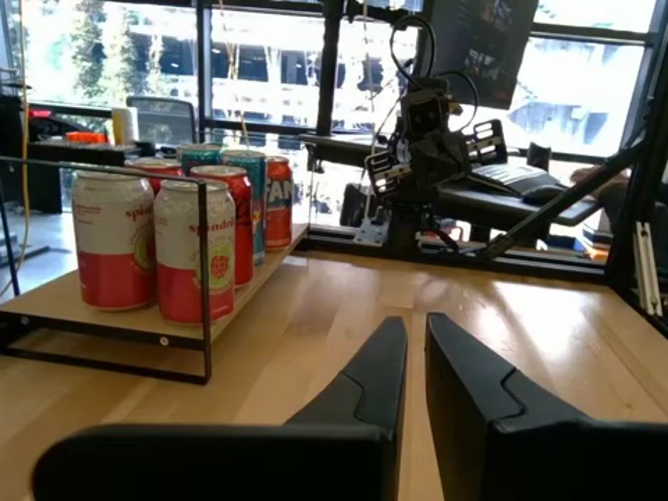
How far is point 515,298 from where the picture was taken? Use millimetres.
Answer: 635 millimetres
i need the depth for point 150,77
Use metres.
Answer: 3.260 metres
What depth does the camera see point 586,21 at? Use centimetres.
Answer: 310.4 centimetres
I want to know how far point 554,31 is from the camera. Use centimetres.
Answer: 315.8 centimetres
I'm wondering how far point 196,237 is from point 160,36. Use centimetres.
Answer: 336.6 centimetres
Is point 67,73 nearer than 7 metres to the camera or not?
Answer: Yes
